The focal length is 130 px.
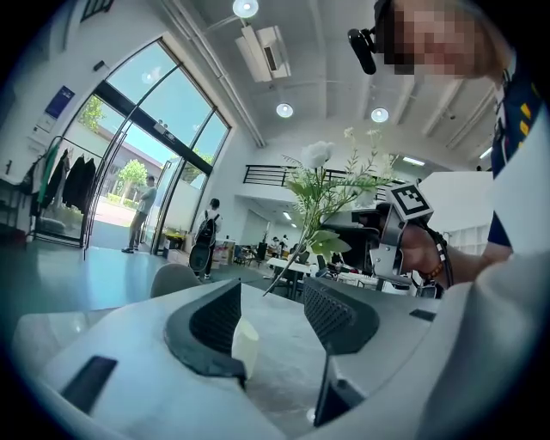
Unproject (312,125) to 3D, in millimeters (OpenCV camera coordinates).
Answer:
(1597, -3797, 4535)

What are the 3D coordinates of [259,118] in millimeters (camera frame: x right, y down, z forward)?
(-612, -4252, 4726)

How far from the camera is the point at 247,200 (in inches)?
221.20

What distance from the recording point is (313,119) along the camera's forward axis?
14.609ft

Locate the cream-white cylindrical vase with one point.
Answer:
(244, 344)

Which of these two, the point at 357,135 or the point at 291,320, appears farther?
the point at 357,135

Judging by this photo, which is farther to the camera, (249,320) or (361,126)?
(361,126)

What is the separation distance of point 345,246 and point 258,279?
367.2 cm

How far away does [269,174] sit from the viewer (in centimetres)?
470.1

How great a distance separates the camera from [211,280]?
95.08 inches

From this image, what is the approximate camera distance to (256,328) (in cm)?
45.6

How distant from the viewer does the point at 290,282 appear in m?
2.940

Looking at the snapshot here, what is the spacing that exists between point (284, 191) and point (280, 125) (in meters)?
3.255

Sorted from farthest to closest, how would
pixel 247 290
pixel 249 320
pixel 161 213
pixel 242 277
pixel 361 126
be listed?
pixel 361 126 → pixel 242 277 → pixel 161 213 → pixel 247 290 → pixel 249 320

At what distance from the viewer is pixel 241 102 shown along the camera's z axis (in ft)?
10.527

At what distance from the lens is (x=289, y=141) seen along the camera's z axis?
4.735 metres

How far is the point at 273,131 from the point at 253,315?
6.124 meters

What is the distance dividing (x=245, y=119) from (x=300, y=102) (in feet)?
7.128
